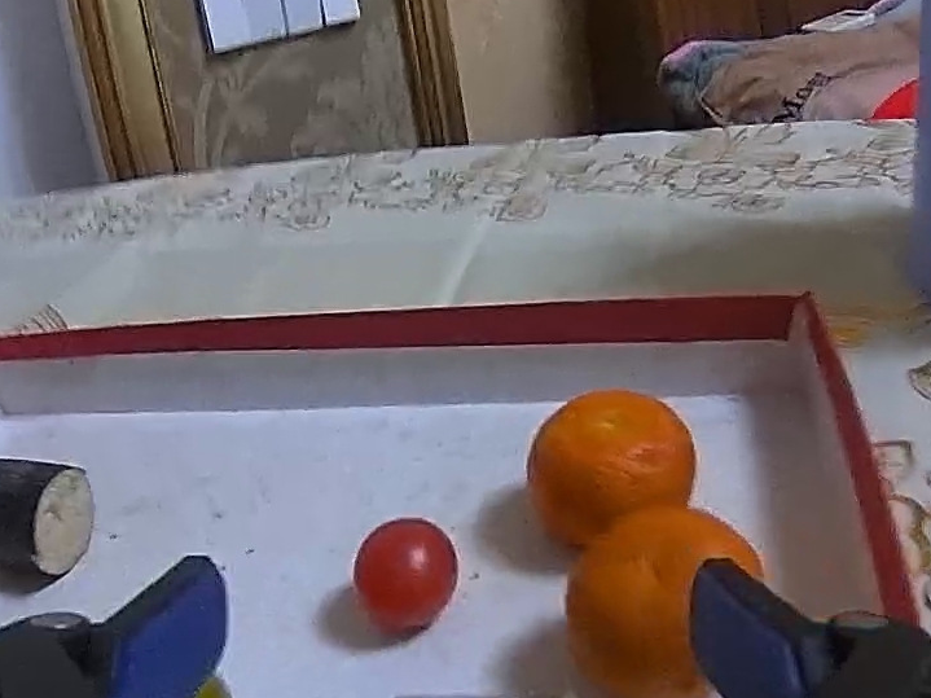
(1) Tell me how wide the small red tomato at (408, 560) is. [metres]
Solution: around 0.026 m
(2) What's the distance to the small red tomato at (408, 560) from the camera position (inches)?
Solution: around 8.8 in
